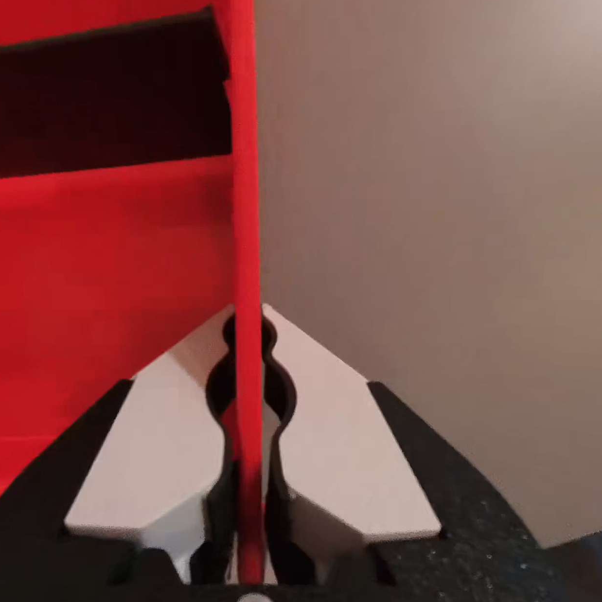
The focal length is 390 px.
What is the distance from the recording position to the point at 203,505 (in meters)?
0.064

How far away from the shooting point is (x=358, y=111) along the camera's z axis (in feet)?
0.623

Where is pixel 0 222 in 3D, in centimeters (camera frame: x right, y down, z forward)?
(-15.3, -3.9, 18.5)

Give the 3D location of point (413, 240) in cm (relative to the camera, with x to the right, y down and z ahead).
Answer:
(4.6, -2.5, 18.3)

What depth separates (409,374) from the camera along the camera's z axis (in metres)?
0.178

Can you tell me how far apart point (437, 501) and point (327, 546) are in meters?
0.021

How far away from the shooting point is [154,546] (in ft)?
0.185

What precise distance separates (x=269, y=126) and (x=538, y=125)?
0.368 feet

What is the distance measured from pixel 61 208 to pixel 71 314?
5.2 centimetres

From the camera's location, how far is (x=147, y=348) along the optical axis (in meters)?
0.180

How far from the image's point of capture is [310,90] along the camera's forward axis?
0.628 ft

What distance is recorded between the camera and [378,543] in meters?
0.060

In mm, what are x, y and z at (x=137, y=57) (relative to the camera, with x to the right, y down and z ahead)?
(-50, -71, 120)

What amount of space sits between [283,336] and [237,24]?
7.7cm

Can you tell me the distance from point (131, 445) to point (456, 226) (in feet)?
0.526

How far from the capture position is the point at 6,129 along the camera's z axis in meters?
0.146

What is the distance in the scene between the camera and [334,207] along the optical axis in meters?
0.186
